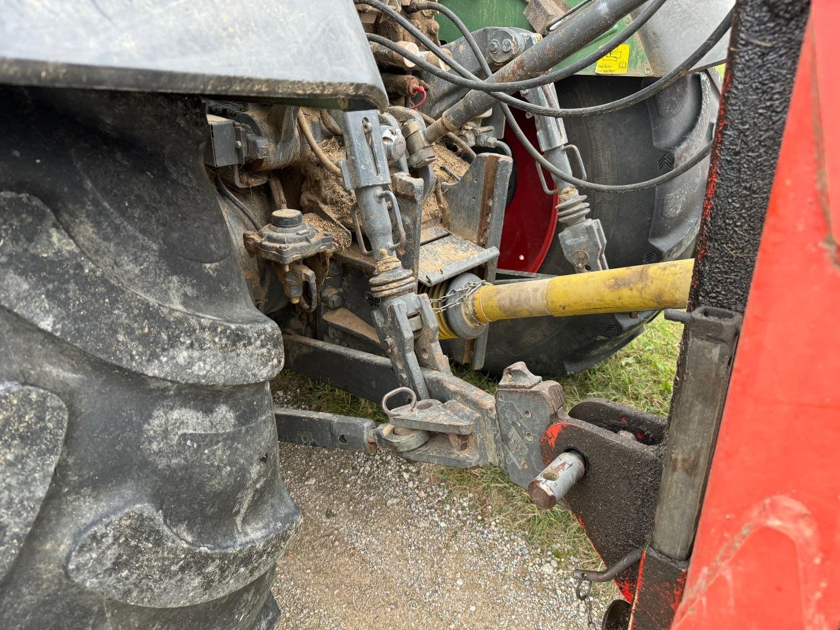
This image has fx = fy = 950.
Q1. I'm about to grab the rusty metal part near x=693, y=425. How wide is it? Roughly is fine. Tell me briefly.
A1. About 6 centimeters, judging by the image.

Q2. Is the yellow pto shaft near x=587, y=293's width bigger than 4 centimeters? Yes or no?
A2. Yes.

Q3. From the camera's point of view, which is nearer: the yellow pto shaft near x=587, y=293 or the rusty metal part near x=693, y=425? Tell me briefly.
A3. The rusty metal part, I think.

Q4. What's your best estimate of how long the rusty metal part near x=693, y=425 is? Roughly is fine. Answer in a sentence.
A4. It measures roughly 30 centimeters.

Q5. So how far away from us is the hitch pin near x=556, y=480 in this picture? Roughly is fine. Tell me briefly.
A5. Estimated at 135 centimeters.

